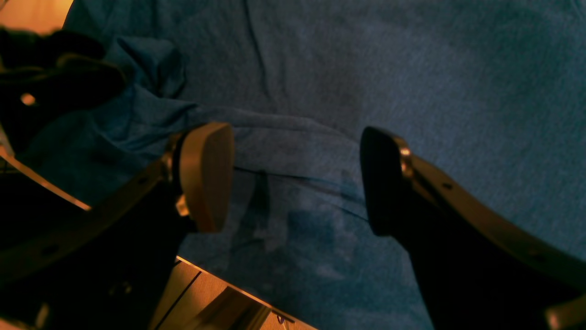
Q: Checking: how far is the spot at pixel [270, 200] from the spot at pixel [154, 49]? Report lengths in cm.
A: 18
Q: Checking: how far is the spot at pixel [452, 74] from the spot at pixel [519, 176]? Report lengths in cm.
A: 9
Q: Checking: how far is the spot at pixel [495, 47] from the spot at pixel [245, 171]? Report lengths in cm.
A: 22
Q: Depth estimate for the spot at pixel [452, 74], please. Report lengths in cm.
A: 19
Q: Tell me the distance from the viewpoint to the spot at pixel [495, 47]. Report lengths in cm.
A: 18
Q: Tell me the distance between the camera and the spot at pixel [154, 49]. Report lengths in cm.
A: 24
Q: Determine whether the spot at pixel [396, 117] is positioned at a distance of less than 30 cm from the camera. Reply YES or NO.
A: YES.
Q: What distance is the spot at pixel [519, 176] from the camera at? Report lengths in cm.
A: 18
